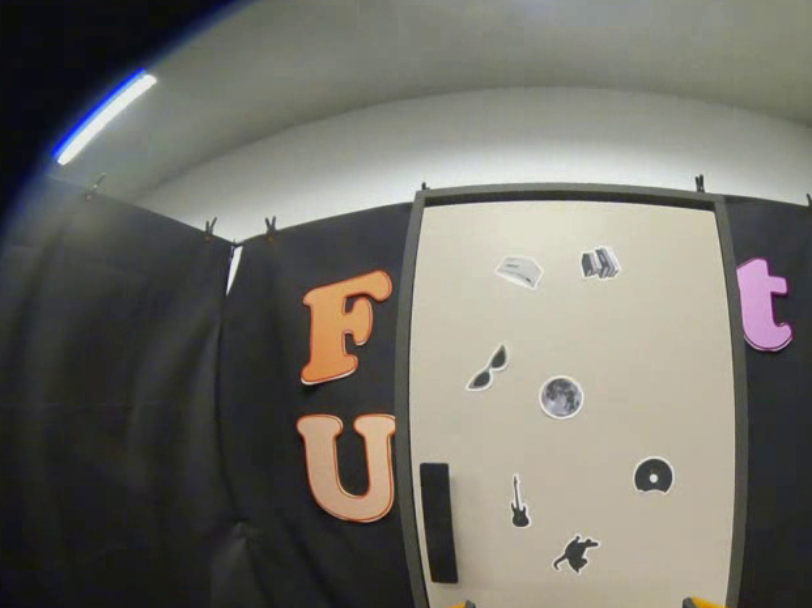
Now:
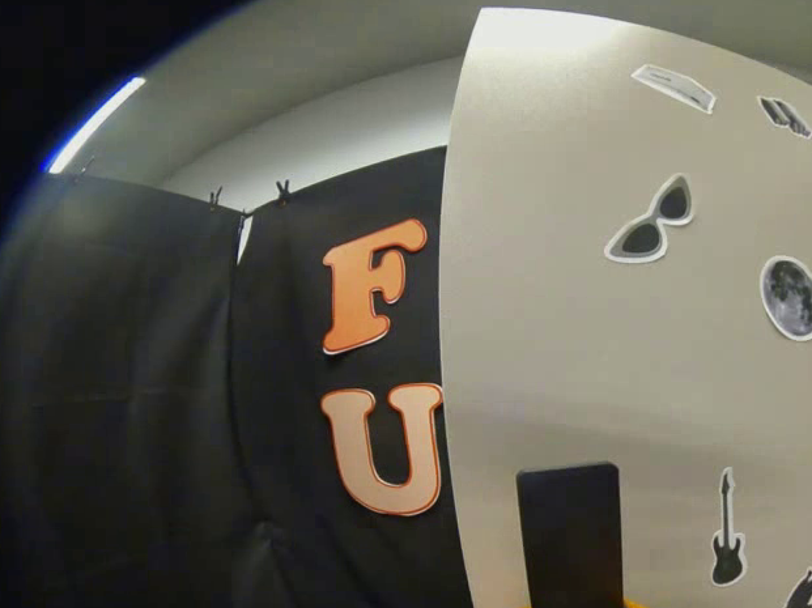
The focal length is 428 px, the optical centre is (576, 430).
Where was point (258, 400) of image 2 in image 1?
[242, 418]
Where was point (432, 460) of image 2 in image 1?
[387, 477]
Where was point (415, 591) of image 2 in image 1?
[368, 587]
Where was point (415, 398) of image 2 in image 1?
[375, 425]
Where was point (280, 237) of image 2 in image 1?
[266, 270]
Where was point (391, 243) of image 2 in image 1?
[361, 292]
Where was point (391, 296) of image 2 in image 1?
[359, 338]
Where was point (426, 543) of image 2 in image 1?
[379, 546]
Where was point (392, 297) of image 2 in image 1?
[360, 340]
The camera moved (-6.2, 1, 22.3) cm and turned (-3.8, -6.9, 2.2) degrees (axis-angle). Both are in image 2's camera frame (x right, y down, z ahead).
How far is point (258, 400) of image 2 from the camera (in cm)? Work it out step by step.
In image 1: (242, 418)
Lens distortion: too large to triangulate
Depth ≈ 80.0 cm
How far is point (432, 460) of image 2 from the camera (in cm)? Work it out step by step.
In image 1: (387, 477)
Lens distortion: too large to triangulate
Depth ≈ 79.0 cm
